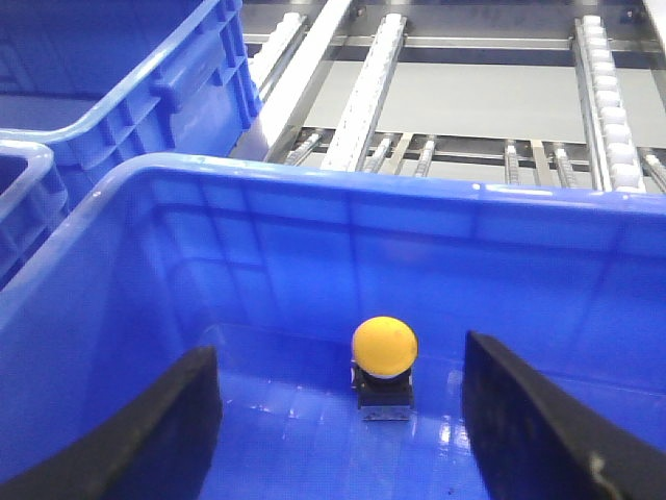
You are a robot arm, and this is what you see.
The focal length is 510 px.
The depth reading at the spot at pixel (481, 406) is ten centimetres.
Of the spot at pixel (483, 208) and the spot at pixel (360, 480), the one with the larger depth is the spot at pixel (360, 480).
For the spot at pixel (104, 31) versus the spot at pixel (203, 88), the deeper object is the spot at pixel (104, 31).
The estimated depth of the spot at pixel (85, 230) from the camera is twenty-seven centimetres.
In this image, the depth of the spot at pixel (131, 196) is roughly thirty centimetres.
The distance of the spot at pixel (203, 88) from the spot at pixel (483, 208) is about thirty-three centimetres.
